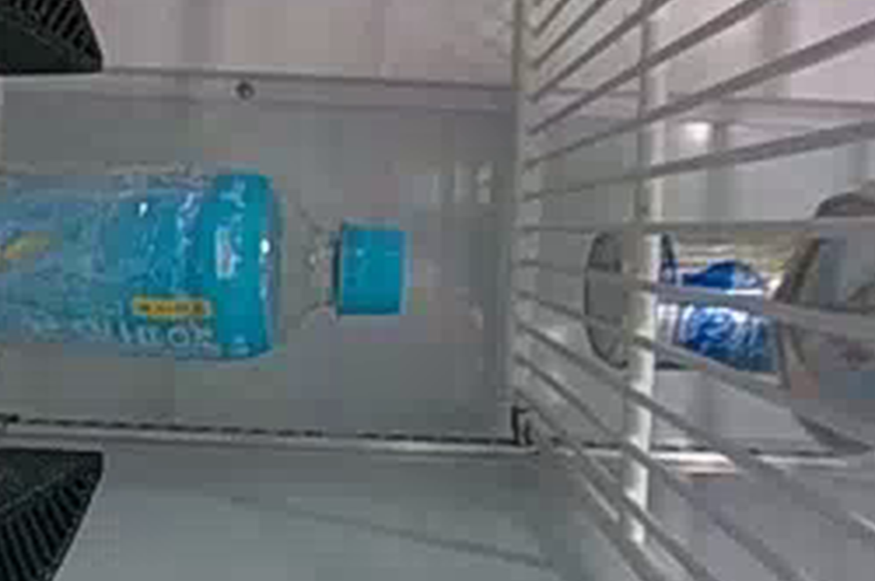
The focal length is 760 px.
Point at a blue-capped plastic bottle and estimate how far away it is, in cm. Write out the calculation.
Pixel: (169, 264)
Edges: (73, 339), (80, 175)
Span in the image = sqrt((80 - 73)**2 + (339 - 175)**2) = 164 px
True span ~ 5.3 cm
Depth = focal length * true span / span in the image = 760 * 5.3 / 164 = 24.6 cm
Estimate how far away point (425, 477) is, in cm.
34.2
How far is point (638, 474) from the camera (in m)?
0.238
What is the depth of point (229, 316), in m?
0.237
